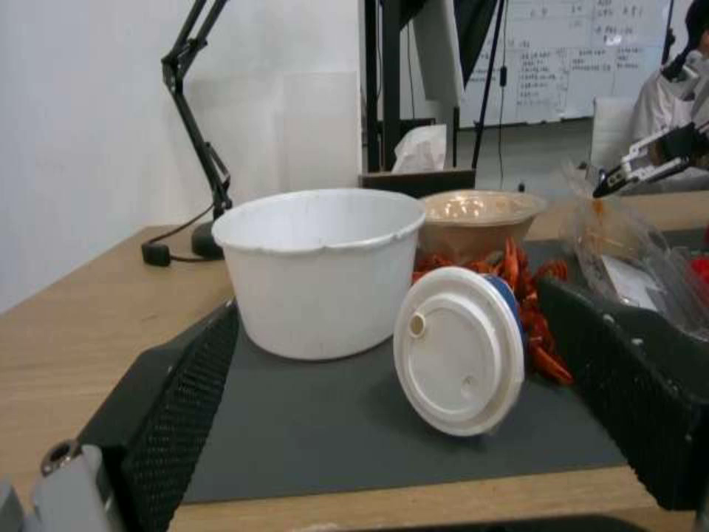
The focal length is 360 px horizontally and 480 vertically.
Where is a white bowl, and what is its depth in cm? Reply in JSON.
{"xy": [321, 259], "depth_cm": 29.4}
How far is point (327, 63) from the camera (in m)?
0.750
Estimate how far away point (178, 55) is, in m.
0.633
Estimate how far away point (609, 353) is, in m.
0.087
